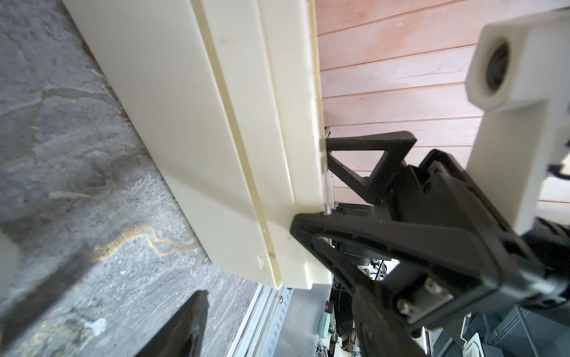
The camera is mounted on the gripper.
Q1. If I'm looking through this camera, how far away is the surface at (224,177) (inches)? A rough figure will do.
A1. 4 in

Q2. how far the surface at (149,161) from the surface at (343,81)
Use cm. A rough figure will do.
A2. 50 cm

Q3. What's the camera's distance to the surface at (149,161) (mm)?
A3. 121 mm

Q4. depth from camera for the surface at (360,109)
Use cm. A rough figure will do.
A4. 52 cm

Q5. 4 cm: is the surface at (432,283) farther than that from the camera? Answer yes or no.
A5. yes

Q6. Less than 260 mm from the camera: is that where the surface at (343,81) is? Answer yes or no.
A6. no

